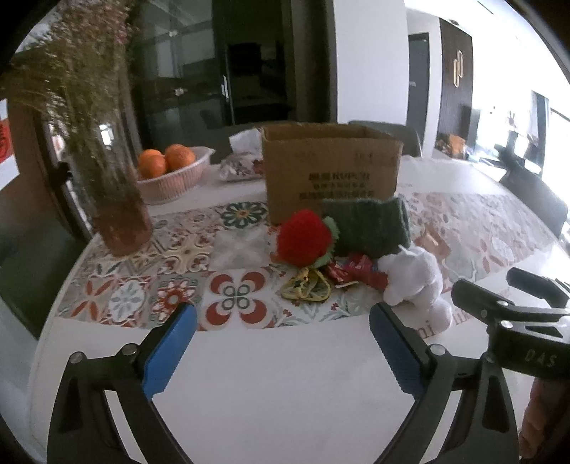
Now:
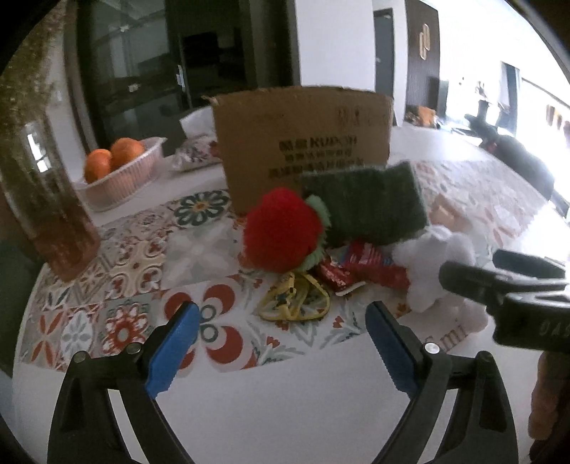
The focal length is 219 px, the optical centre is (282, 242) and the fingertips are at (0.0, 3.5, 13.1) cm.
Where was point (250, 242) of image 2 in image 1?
[280, 245]
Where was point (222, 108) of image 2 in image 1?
[268, 144]
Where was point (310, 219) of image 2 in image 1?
[324, 233]
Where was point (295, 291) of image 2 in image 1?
[307, 279]
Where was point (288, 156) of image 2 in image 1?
[315, 184]
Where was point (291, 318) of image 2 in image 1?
[302, 298]
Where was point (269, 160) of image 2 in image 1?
[300, 186]
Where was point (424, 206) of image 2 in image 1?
[408, 232]
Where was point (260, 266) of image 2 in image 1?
[285, 262]
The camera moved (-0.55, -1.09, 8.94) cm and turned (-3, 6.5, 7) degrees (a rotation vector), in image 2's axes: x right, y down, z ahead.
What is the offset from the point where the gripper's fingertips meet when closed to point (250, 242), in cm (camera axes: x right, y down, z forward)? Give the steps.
Match in image 1: (280, 245)
Lens distortion: small
Corrected for the turn = (280, 245) rotated by (3, -6.5, -7) degrees = (255, 235)
Shift in y = 235 - 242 = -7 px, too small to triangulate
Depth by eye ≈ 18.2 cm
Right of the camera = (x - centre x) * depth / focal length = (250 - 282) * 18.2 / 219 = -2.7 cm
Down from the camera = (y - centre y) * depth / focal length = (242 - 242) * 18.2 / 219 = 0.0 cm
From the fingertips = (right, down, depth) - fingertips = (-2.7, 0.0, 18.2) - (0.0, 3.5, 13.1) = (-2.7, -3.5, 5.1) cm
Would the fingertips close on that exact spot? no
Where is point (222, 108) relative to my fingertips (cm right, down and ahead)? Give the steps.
Match in image 1: (268, 144)
Lens distortion: too large to triangulate
Depth by eye ≈ 18.8 cm
Right of the camera ≈ -6.2 cm
Down from the camera ≈ -13.7 cm
From the fingertips = (right, down, depth) - fingertips = (-6.2, -13.7, 18.8) - (0.0, 3.5, 13.1) = (-6.2, -17.2, 5.7) cm
Would the fingertips close on that exact spot? no
